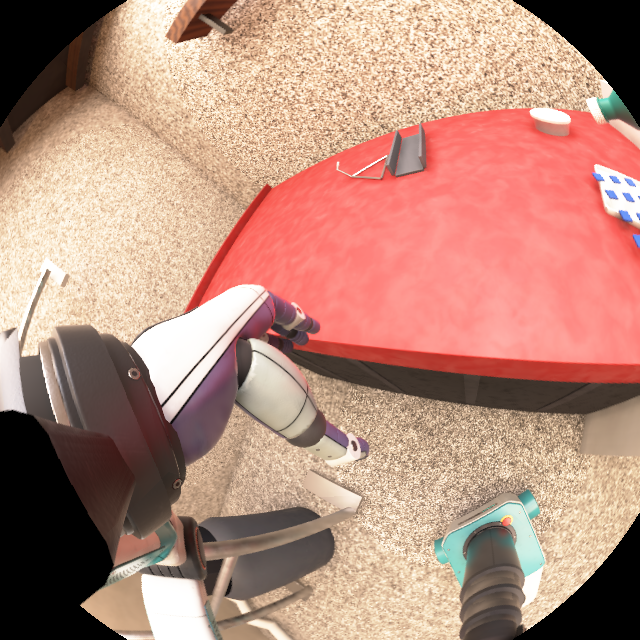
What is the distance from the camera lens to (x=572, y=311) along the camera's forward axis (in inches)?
5.13

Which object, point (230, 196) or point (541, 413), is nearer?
point (541, 413)

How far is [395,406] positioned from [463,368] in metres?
0.886

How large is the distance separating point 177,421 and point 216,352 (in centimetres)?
2.6

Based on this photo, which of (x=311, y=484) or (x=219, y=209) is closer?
(x=311, y=484)

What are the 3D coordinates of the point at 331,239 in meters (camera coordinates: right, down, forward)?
(0.024, -0.168, 0.448)

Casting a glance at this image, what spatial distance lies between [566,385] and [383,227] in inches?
21.24

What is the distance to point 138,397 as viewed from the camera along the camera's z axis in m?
0.037

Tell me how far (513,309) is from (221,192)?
1683mm

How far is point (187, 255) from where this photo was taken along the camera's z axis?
3.874 feet

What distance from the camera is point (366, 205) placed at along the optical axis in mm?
435

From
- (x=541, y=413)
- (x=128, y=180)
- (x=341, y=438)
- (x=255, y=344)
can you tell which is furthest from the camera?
(x=128, y=180)

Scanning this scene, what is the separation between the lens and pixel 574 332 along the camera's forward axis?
0.404ft

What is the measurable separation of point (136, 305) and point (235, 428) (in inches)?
42.82

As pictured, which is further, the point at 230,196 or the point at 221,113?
the point at 230,196

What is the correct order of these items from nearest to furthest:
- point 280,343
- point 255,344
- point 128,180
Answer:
1. point 255,344
2. point 280,343
3. point 128,180

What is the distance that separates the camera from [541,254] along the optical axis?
174mm

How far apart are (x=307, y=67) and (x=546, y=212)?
3.127ft

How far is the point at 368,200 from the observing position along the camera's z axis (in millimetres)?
440

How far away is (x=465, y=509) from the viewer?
56.4 cm

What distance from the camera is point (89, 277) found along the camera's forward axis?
2.389 ft

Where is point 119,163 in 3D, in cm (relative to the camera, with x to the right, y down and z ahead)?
(-120.2, -93.8, 71.8)

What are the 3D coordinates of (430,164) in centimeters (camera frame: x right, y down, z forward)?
(24.7, -34.8, 37.6)
